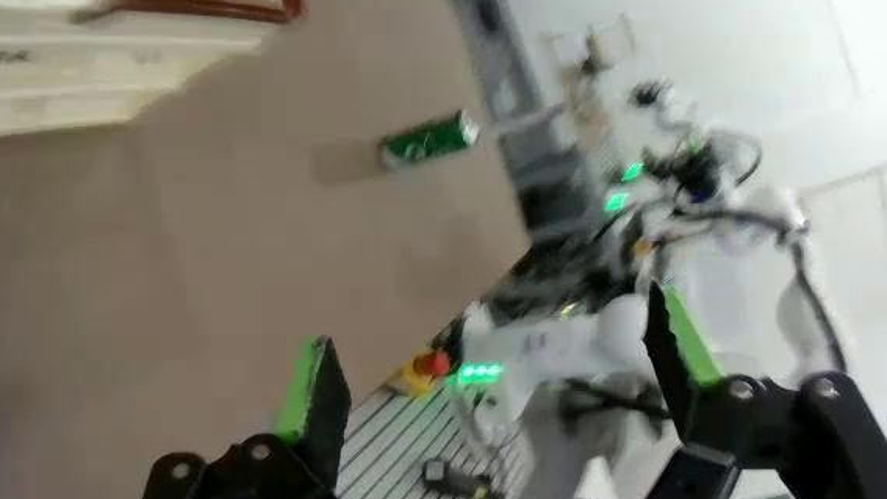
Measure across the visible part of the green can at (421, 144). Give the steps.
Actual size ≈ 13.7 cm
Edge pixels: (382, 158), (475, 125)
Apparent size = √((475 - 382)² + (158 - 125)²) = 99 px
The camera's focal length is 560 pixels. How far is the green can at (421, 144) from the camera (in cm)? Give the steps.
Distance = focal length · actual size / apparent size = 560 · 13.7 / 99 = 77.5 cm
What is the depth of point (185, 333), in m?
0.42
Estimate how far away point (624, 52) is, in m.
3.13
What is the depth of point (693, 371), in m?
0.11
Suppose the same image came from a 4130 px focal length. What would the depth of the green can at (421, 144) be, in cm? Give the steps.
Distance = focal length · actual size / apparent size = 4130 · 13.7 / 99 = 571.5 cm
